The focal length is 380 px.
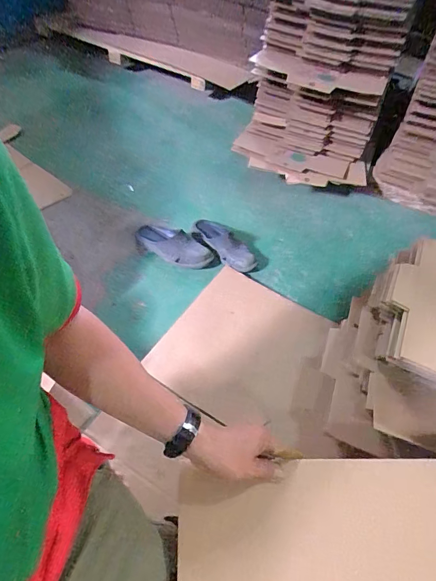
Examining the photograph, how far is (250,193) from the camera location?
1362 mm

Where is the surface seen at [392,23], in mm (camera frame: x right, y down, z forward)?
(521, -795, 1116)

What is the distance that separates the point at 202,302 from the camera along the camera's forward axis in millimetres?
1035

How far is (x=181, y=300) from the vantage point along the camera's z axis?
3.402 feet

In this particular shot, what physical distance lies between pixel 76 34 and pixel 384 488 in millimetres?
2145

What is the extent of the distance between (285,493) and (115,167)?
1.368 meters

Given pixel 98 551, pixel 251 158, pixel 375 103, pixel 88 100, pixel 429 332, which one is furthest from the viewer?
pixel 88 100

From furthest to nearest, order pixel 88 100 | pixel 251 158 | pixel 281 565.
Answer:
pixel 88 100 → pixel 251 158 → pixel 281 565

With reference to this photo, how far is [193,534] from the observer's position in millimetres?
432

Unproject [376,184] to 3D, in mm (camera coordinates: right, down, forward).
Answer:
(607, -408, 1437)

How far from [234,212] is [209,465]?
102.0cm

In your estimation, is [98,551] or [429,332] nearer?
[98,551]

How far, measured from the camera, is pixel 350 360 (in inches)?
32.47

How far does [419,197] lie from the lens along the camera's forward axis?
1412mm

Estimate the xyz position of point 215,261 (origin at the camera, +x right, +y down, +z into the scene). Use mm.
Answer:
(-7, -86, 1108)

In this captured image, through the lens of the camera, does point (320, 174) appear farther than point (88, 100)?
No

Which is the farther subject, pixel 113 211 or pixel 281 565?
pixel 113 211

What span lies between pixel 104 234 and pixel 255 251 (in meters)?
0.481

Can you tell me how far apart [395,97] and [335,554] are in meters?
1.230

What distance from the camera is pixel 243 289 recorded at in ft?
3.557

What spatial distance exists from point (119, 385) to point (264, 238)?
0.953 m

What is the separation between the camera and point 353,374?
820 mm

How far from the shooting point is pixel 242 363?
0.922 meters
